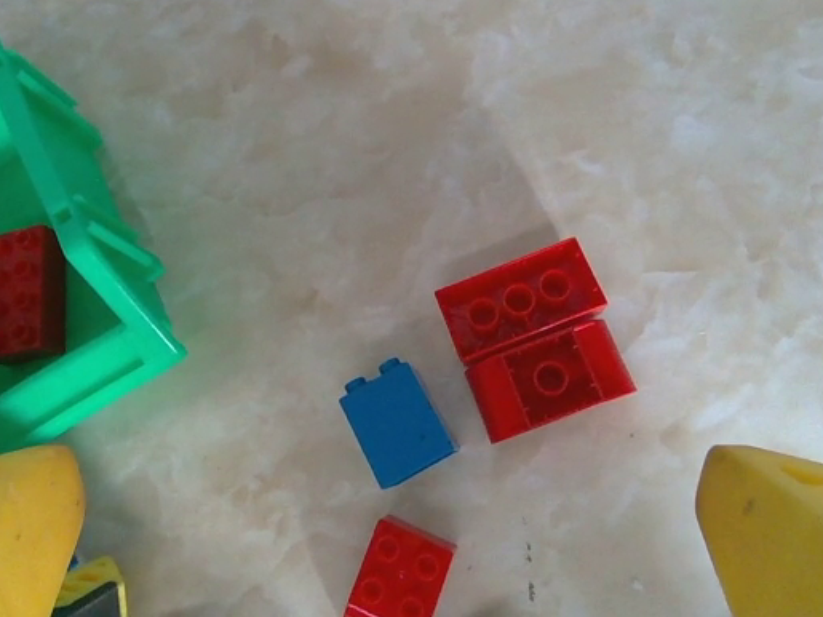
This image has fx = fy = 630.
<question>In the camera's view, shifting the gripper which way, right or left, would narrow the sideways gap to the loose red bricks?</question>
<answer>Right.</answer>
<question>Suppose a fan blew on the red brick at 23,293 from the side that faces away from the centre of the picture. Which way would it get pushed, left or right?</question>
<answer>Right.</answer>
<question>Is the statement 'the loose red bricks is to the left of the gripper, as the camera sees it' false or true?</question>
<answer>False.</answer>
